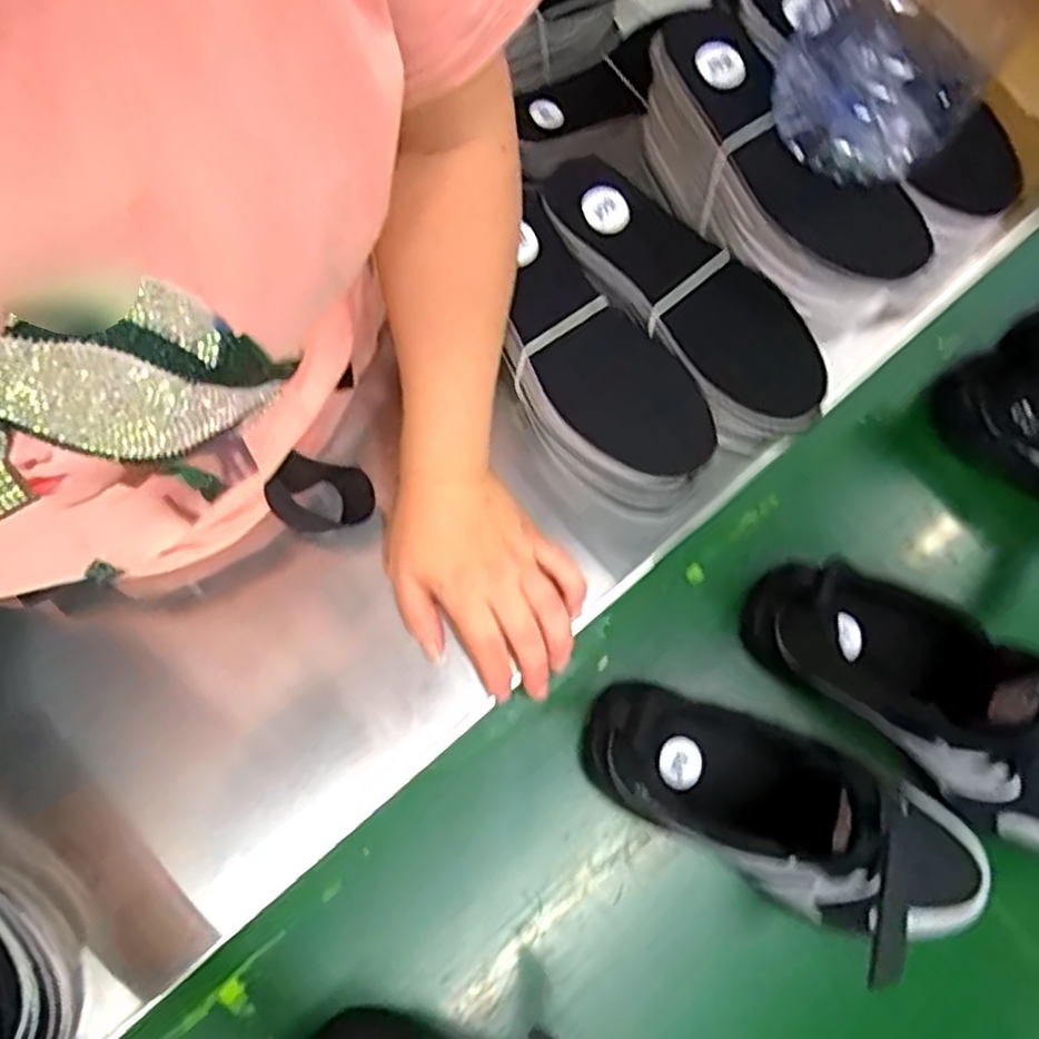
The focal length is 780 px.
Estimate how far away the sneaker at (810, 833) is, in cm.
40.5
